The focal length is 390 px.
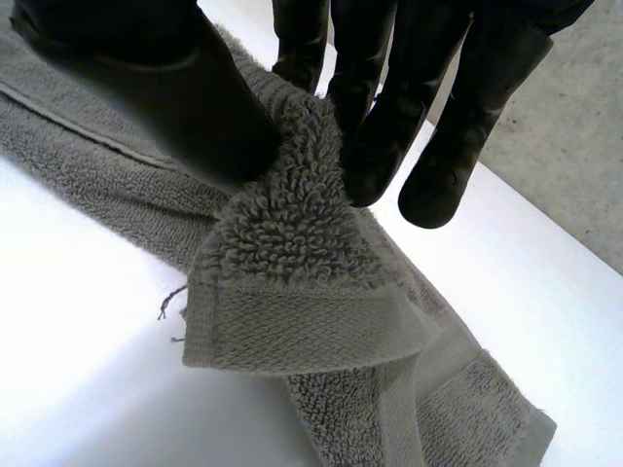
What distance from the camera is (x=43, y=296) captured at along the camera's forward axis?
18.2 centimetres

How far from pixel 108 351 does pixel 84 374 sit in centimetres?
1.3

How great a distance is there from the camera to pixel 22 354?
16.5 centimetres

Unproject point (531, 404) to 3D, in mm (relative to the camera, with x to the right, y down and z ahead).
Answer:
(159, 124, 269)

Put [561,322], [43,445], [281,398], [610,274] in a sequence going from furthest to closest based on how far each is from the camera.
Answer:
1. [610,274]
2. [561,322]
3. [281,398]
4. [43,445]

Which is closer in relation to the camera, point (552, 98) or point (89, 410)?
point (89, 410)

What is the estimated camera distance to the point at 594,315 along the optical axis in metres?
0.419

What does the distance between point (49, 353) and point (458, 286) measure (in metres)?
0.306

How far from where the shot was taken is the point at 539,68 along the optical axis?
1.761 feet

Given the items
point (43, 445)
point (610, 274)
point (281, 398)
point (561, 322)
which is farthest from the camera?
point (610, 274)

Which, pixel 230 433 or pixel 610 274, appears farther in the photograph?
pixel 610 274

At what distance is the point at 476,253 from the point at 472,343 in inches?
5.67

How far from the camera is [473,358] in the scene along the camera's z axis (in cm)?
26.4

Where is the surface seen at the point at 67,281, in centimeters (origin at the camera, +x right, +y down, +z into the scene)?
(-12.0, 2.6, 19.0)

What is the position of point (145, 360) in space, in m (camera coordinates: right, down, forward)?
(-0.077, 0.062, 0.181)

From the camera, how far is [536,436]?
0.805 ft

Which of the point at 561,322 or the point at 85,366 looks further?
the point at 561,322

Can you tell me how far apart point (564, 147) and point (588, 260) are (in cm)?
16.4

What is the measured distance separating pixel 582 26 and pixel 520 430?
52.0 cm

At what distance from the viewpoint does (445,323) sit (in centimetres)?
28.6

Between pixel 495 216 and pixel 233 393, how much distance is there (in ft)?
1.406

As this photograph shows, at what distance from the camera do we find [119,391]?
170 millimetres

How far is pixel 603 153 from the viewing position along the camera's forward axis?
1.710 feet
